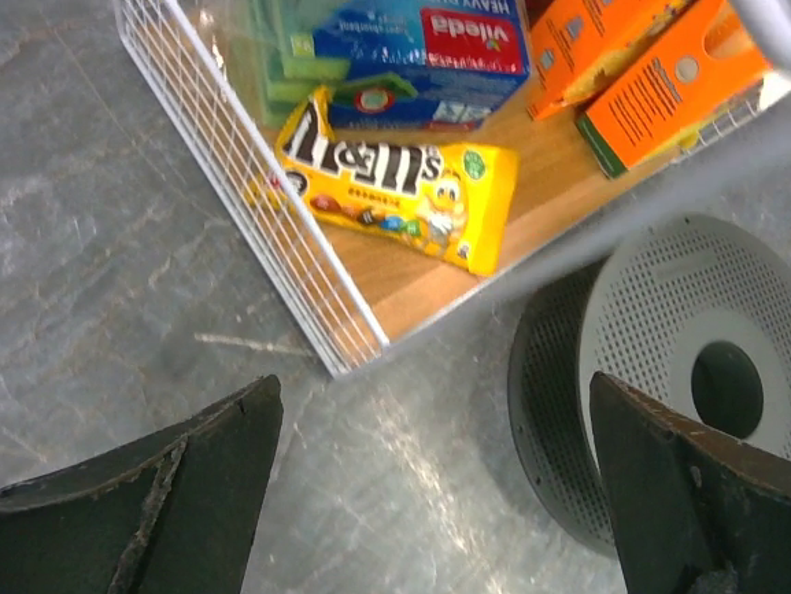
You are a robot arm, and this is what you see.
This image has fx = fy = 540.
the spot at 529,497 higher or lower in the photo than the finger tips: lower
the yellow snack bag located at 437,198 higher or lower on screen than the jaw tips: higher
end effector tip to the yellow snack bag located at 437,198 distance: 0.141m
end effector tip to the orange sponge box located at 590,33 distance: 0.233m
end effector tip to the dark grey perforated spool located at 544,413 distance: 0.177m
